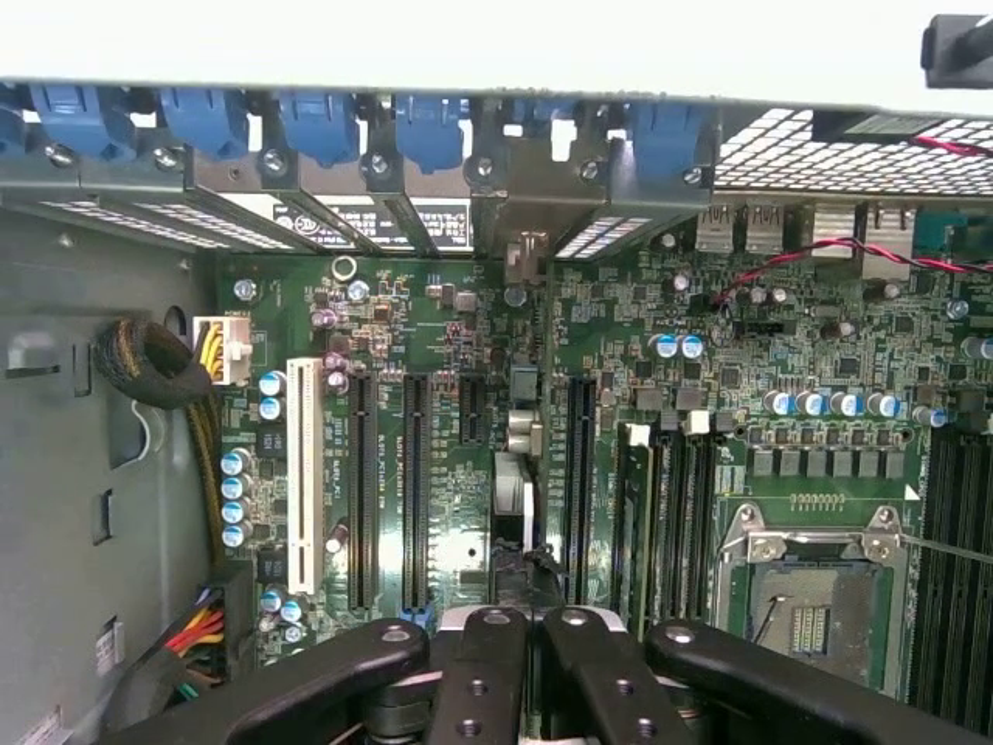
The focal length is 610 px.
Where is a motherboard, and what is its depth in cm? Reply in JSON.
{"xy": [705, 438], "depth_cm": 22.6}
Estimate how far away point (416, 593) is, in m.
0.235
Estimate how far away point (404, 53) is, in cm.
7.6
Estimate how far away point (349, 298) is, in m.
0.227
